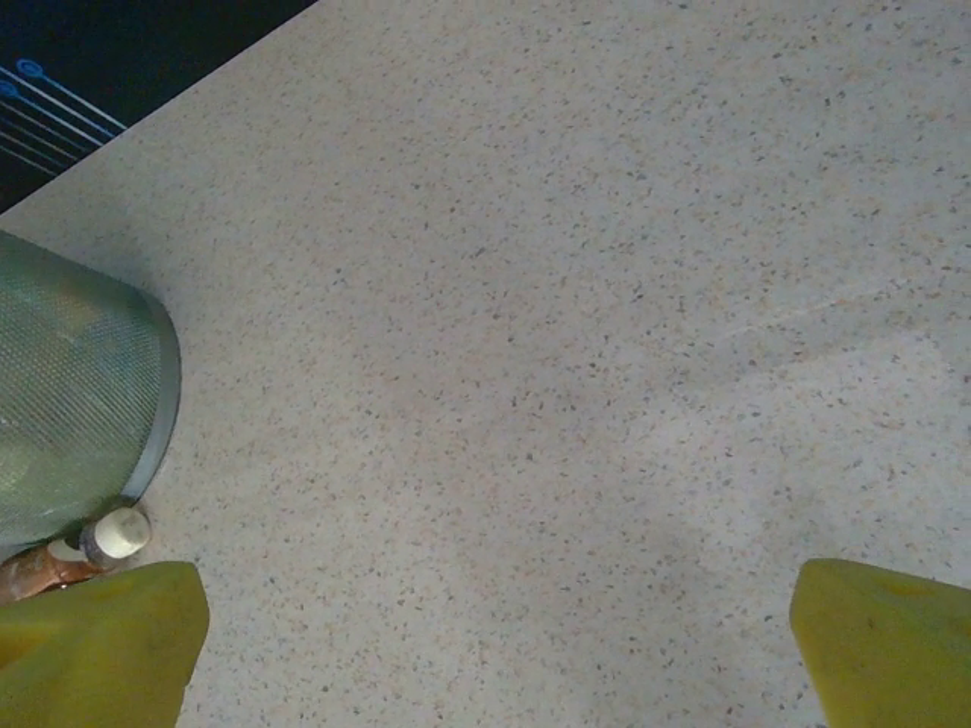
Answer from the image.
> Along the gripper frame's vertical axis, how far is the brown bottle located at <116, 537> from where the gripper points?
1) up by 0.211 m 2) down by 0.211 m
2
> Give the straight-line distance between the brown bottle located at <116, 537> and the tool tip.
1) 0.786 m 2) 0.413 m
2
